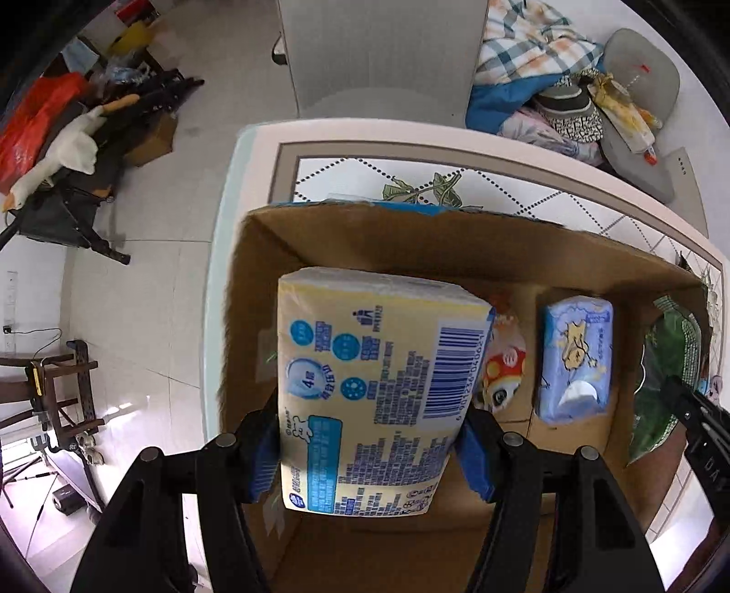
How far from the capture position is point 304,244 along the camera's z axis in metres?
0.149

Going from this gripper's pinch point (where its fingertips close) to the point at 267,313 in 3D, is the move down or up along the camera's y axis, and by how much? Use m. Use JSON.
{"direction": "up", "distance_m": 0.033}

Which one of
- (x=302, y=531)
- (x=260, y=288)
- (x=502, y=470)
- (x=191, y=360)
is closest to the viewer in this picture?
(x=502, y=470)

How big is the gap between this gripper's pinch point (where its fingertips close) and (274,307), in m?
0.066

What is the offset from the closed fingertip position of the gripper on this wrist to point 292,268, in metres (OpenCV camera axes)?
(-0.046, -0.060, 0.037)

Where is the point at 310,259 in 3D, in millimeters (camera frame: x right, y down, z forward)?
(-36, -33, 177)

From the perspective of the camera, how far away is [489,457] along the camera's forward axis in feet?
0.227

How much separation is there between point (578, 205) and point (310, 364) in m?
0.289

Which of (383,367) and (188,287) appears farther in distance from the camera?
(188,287)

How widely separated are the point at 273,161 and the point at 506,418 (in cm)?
30.5

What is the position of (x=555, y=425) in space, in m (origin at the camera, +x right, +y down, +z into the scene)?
(0.174, 0.107, 0.199)

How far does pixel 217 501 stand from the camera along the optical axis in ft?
0.157

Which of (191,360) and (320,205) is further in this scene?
(191,360)

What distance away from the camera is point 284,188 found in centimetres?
22.0

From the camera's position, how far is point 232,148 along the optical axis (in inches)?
38.25

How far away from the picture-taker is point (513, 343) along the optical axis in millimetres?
165

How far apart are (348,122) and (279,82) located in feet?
4.161

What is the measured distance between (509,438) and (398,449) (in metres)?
0.037

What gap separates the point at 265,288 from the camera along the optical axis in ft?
0.459

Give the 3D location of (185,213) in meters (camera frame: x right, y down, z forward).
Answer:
(-0.780, -0.417, 0.973)

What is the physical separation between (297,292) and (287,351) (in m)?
0.018

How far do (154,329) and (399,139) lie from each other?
1246 mm

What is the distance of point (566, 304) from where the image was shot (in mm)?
169

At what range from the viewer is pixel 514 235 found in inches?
4.59

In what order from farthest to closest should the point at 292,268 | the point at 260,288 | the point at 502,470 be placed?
the point at 292,268 > the point at 260,288 > the point at 502,470

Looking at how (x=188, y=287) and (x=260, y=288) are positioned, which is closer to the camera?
(x=260, y=288)

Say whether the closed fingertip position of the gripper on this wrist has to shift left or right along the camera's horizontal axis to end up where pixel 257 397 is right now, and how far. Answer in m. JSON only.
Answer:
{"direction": "left", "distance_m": 0.060}
